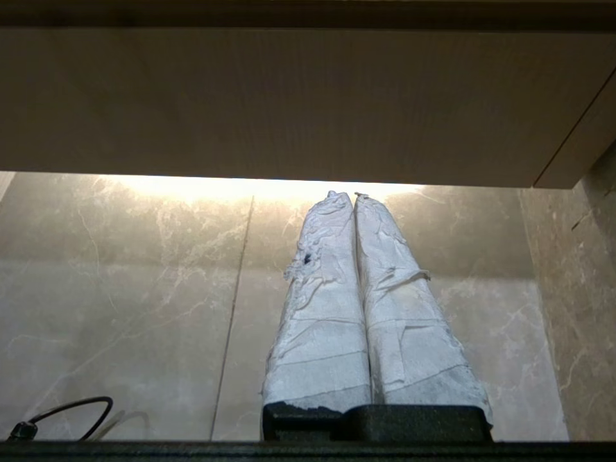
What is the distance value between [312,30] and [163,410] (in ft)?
2.00

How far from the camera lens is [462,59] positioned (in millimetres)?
451

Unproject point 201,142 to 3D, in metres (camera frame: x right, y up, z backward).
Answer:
(-0.149, 0.125, -0.585)

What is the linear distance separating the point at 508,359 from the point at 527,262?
19.0 cm

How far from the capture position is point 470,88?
0.48 metres

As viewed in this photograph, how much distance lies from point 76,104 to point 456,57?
0.47 metres

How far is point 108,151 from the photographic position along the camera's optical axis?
2.027 feet

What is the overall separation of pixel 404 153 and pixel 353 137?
79 millimetres

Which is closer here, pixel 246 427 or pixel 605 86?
pixel 605 86

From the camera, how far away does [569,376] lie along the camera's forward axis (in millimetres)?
639

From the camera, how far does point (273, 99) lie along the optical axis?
1.686 feet

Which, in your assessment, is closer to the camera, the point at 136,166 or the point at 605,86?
the point at 605,86

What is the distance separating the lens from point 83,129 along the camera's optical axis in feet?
1.91

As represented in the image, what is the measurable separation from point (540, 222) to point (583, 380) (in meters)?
0.28

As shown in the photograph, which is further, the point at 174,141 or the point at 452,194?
the point at 452,194

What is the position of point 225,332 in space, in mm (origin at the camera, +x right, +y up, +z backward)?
(-144, -176, -725)

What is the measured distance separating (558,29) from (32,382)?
928 millimetres

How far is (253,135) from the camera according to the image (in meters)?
0.57

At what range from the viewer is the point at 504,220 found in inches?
32.00

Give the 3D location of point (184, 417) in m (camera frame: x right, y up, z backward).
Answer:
(-0.199, -0.301, -0.670)

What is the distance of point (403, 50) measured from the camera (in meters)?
0.45
